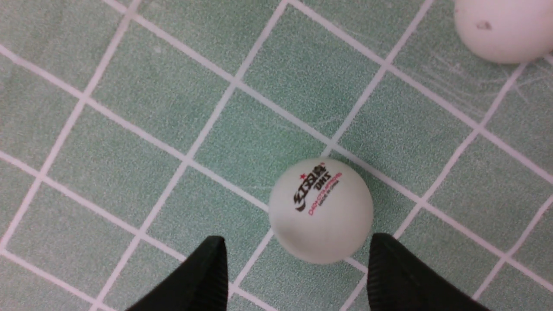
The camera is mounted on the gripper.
Work out how far the surface at (98, 263) is from the camera's viewpoint. Roughly is fine.
178 mm

how far away is the surface at (360, 93) from the camera in this shot
Roughly is fine.
166 mm

So how far away from us is the surface at (428, 218) in this picture? Roughly is fine.
176 mm

What distance separates the surface at (516, 130) from the surface at (16, 125)? Roughly is fine.
212 mm

At what distance from the camera does the surface at (516, 130) appear? Roughly is fine.
169 mm

Is the distance from the camera to the surface at (335, 200) smaller than the distance from the camera to the surface at (16, 125)? Reply YES or NO.
YES

